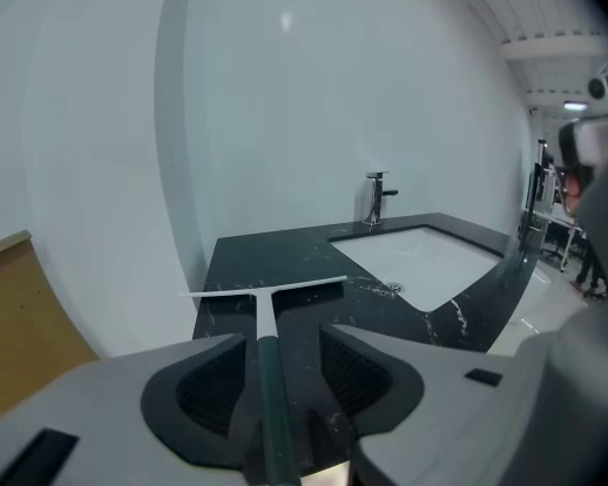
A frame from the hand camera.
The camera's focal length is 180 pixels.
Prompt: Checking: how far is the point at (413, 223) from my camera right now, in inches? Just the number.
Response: 25.1

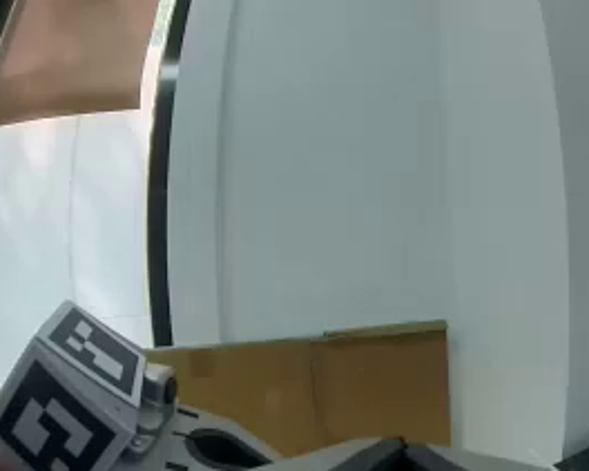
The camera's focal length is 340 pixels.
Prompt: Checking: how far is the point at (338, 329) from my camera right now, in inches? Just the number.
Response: 25.9

